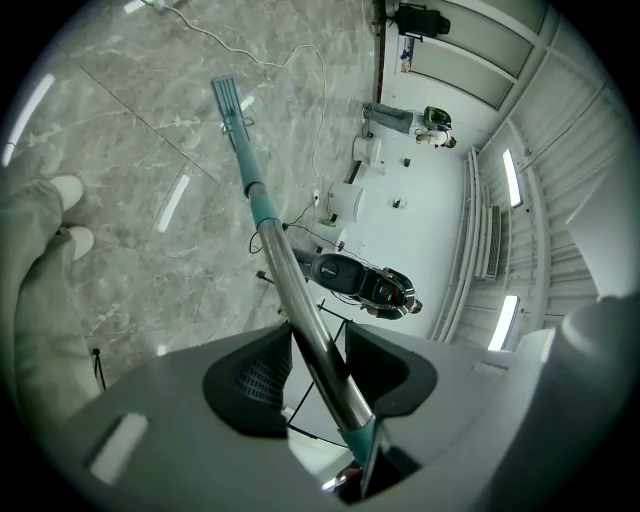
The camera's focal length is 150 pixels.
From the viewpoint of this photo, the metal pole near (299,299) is 0.3 feet away.
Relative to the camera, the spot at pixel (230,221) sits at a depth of 2.6 feet.
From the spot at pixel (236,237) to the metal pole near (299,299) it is 3.1 feet.
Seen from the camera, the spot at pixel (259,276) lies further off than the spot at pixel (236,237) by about 1.2 feet.
